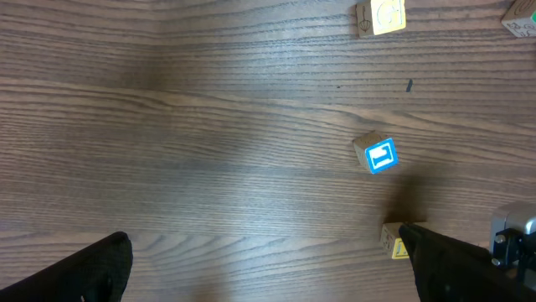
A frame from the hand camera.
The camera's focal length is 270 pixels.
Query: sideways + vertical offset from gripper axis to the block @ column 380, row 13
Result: Right: 9.6 cm; up: 7.6 cm
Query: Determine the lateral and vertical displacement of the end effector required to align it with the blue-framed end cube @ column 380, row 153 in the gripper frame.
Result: Right: 11.3 cm; down: 5.1 cm
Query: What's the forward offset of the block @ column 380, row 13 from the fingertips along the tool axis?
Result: ~19.0 cm
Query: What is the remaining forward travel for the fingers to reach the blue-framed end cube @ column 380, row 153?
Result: ~17.5 cm
